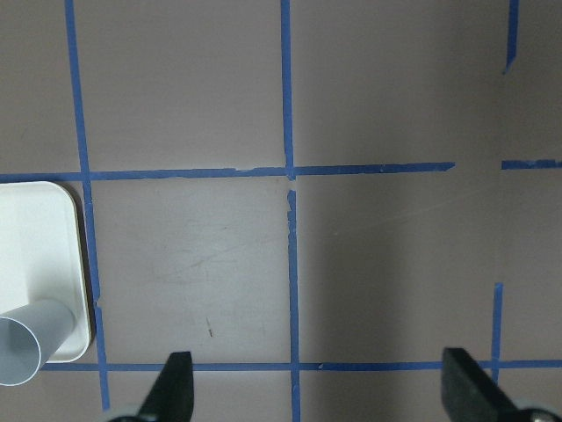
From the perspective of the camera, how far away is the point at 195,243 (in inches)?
19.08

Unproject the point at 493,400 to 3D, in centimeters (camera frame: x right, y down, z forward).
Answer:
(5.8, 5.2, 11.2)

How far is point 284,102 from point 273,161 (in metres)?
0.067

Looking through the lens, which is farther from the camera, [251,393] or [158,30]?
[251,393]

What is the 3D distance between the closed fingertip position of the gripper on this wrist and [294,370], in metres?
0.370

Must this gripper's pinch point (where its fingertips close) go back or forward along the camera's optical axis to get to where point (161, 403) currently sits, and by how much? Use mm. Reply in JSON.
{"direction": "back", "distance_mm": 47}

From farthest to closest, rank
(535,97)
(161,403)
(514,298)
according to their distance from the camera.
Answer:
(514,298)
(535,97)
(161,403)

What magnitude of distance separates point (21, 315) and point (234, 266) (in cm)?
23.1

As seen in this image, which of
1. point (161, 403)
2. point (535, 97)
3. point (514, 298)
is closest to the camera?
point (161, 403)

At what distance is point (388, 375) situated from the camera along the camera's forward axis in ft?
1.640

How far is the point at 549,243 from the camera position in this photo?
1.541ft

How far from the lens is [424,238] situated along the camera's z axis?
1.555 feet

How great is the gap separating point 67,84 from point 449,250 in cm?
47.9

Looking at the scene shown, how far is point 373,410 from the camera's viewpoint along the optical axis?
0.507 m

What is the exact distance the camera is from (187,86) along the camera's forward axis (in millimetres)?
459

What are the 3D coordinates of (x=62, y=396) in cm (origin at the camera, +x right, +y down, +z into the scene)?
(-28.2, 23.5, 51.9)

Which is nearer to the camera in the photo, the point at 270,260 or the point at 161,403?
the point at 161,403

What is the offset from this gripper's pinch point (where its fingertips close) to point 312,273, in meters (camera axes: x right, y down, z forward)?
(0.022, 0.015, 0.325)

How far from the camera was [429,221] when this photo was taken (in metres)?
0.471

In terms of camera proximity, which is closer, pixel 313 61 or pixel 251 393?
pixel 313 61

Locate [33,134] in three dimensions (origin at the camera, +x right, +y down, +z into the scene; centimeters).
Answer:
(-29.1, -9.0, 47.3)

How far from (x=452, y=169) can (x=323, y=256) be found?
0.581ft

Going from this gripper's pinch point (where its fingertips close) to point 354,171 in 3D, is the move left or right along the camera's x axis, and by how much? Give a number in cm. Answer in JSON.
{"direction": "right", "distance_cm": 6.9}

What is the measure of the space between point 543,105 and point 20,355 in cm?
65.4

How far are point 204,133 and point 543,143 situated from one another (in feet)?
1.252

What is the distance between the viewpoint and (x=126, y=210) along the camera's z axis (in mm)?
482

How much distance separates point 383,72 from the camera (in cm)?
44.9
